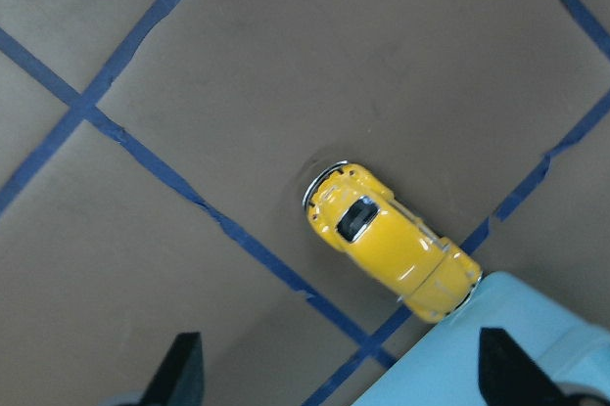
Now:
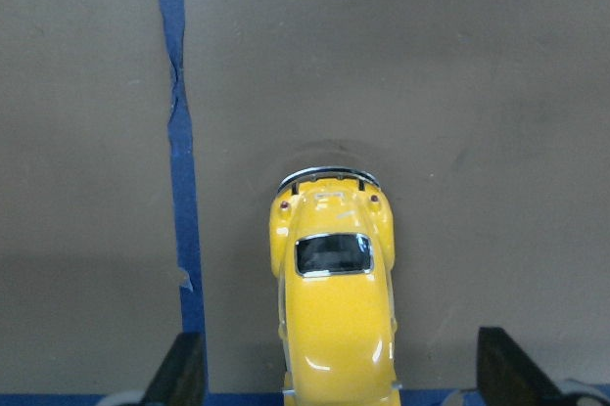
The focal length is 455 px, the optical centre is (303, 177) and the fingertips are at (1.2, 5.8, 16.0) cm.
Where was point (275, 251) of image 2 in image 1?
[330, 241]
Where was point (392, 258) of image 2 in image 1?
[388, 192]
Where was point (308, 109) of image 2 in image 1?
[281, 159]
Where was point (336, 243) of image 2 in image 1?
[354, 211]
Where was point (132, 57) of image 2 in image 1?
[178, 219]
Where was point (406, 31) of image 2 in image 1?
[289, 80]
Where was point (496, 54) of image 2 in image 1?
[339, 43]
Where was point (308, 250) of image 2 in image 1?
[345, 226]
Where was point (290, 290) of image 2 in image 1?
[354, 253]
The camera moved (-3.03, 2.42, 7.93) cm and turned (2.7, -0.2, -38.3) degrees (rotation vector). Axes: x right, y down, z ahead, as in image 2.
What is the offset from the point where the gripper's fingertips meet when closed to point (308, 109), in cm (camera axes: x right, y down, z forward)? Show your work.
In image 1: (281, 159)
Lens distortion: small
Corrected for the turn = (281, 159) rotated by (-2.7, 0.2, 38.3) degrees = (291, 170)
Disparity in y = 170 - 109 = 61 px
Pixels from centre = 170 - 177 = -7 px
Depth = (focal length * move down - pixels from centre * move ahead) / disparity = (455 * 2.42 - (-7) * 7.93) / 61 = (1101.1 - (-55.51)) / 61 = 1156.61 / 61 = 19.0 cm
Right of the camera = (x - centre x) * depth / focal length = (308 - 303) * 19.0 / 455 = 0.2 cm
Down from the camera = (y - centre y) * depth / focal length = (109 - 177) * 19.0 / 455 = -2.8 cm
From the fingertips = (right, down, depth) - fingertips = (0.2, -2.8, 19.0) - (1.2, 5.8, 16.0) = (-1.0, -8.6, 3.0) cm
Would the fingertips close on that exact spot? no
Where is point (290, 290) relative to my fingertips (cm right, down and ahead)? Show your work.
In image 1: (354, 253)
Lens distortion: small
Corrected for the turn = (354, 253) rotated by (-2.7, 0.2, 38.3) degrees = (290, 290)
Disparity in x = 290 - 290 = 0 px, too small to triangulate
Estimated depth ~ 15.8 cm
Right of the camera = (x - centre x) * depth / focal length = (290 - 303) * 15.8 / 455 = -0.5 cm
Down from the camera = (y - centre y) * depth / focal length = (290 - 177) * 15.8 / 455 = 3.9 cm
From the fingertips = (right, down, depth) - fingertips = (-0.5, 3.9, 15.8) - (1.2, 5.8, 16.0) = (-1.7, -1.9, -0.2) cm
Would the fingertips close on that exact spot? no
